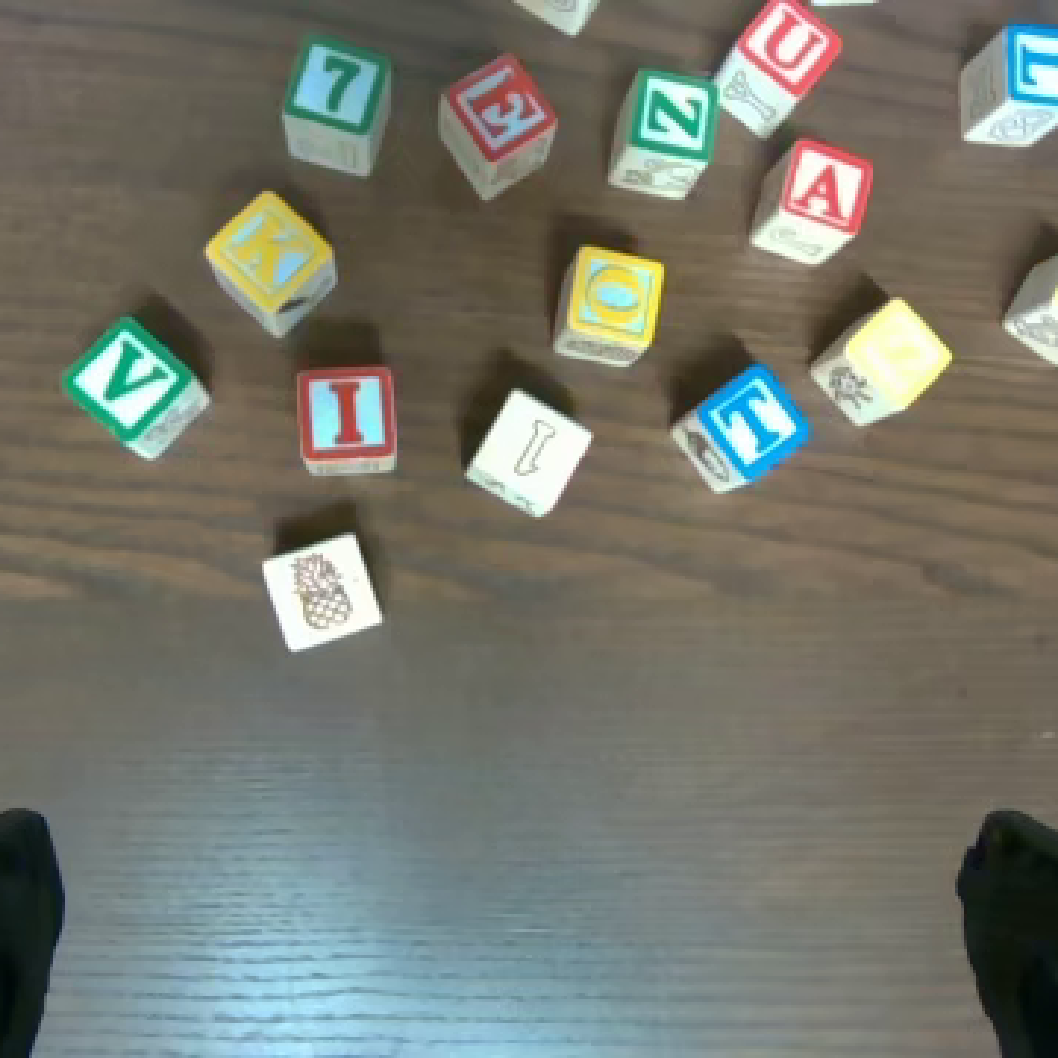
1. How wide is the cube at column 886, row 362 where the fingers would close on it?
40 mm.
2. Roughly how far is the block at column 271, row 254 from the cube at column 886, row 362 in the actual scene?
211 mm.
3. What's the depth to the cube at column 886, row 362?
331 mm.
